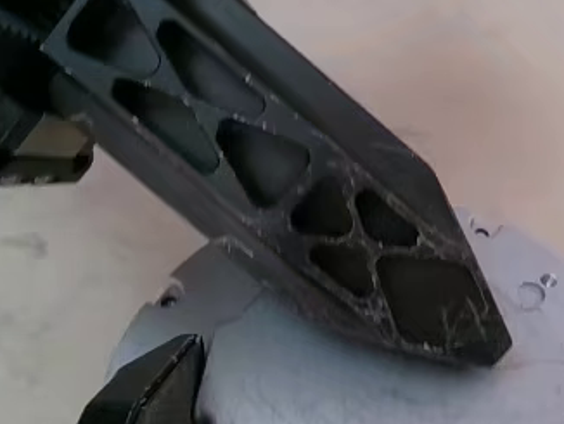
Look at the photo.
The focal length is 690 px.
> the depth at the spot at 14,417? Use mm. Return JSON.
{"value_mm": 137}
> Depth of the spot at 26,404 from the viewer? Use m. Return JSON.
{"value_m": 0.14}
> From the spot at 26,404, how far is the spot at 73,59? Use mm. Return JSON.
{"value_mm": 79}
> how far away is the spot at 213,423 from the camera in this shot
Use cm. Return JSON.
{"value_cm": 10}
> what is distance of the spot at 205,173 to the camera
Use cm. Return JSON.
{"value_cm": 9}
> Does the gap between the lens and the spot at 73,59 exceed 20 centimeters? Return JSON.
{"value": false}
